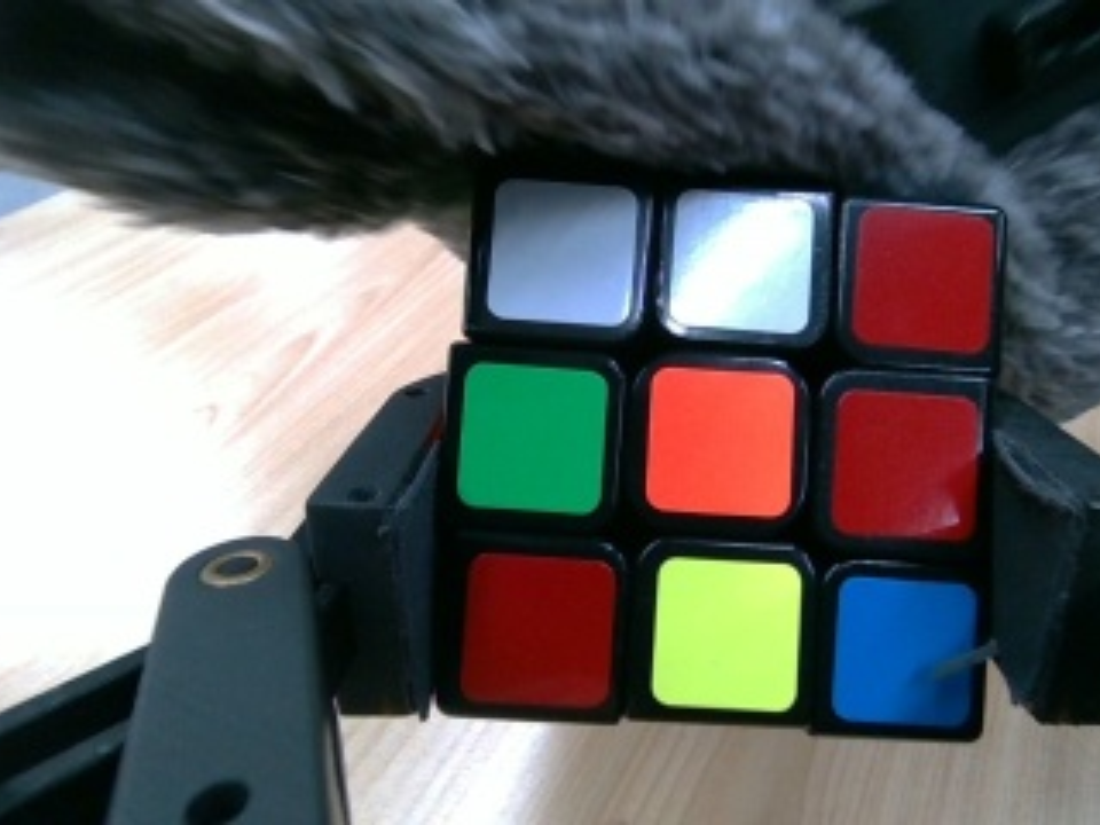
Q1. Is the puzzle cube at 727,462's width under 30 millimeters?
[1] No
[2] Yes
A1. [1] No

